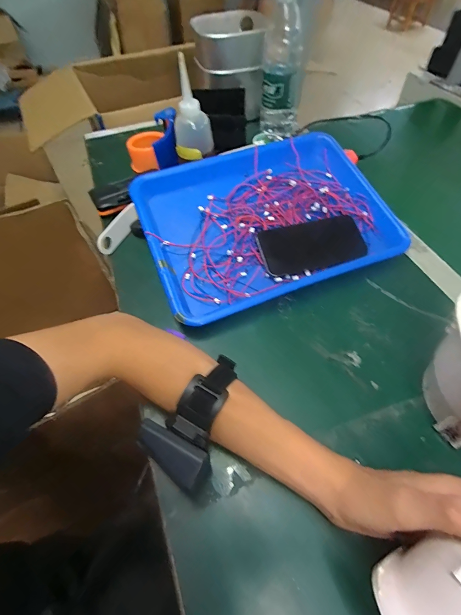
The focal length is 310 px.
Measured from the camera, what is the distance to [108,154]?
0.65 metres

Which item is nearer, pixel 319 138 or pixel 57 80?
pixel 319 138

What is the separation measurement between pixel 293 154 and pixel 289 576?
0.54 metres

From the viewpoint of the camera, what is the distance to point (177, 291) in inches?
14.95

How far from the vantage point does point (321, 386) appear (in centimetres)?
33.4

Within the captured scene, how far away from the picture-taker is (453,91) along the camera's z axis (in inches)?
28.83

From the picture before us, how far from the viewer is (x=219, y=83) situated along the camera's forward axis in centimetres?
59.2

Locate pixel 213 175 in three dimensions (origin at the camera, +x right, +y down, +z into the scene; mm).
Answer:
(-25, -201, 468)

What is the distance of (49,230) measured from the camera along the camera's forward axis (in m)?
0.66

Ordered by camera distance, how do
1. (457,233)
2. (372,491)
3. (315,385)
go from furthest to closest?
(457,233)
(315,385)
(372,491)

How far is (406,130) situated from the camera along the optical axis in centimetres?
83.8

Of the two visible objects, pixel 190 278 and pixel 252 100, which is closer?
pixel 190 278

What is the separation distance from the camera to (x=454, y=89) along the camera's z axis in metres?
0.73

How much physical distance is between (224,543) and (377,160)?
103.7 cm

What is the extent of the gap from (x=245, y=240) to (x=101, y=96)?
0.90 meters

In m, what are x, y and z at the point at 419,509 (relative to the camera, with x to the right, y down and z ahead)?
(0.107, 0.115, 0.174)

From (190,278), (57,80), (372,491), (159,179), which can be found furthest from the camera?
(57,80)

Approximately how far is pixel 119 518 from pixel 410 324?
405 mm

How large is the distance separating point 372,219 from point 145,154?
0.40 meters

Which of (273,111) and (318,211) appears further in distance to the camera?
(273,111)

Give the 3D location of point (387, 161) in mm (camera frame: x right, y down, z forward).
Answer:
(481, -446, 942)

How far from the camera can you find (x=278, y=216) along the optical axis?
443mm

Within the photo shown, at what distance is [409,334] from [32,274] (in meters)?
0.79
